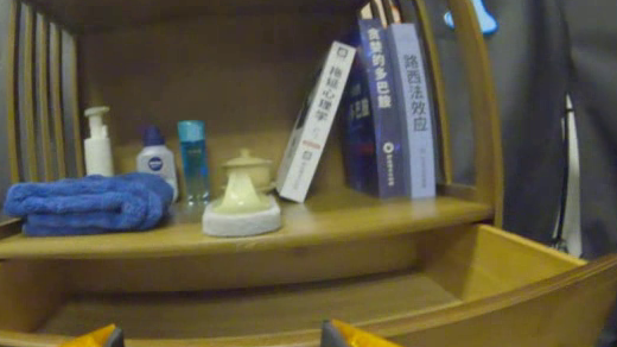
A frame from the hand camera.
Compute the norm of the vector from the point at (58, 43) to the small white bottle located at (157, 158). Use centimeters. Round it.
~29 centimeters
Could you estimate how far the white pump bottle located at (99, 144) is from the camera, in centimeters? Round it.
It's 55 centimeters away.
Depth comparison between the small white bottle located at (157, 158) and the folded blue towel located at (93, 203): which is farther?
The small white bottle lies farther out.
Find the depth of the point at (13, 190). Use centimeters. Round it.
Depth: 34 centimeters.
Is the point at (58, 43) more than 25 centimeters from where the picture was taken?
yes
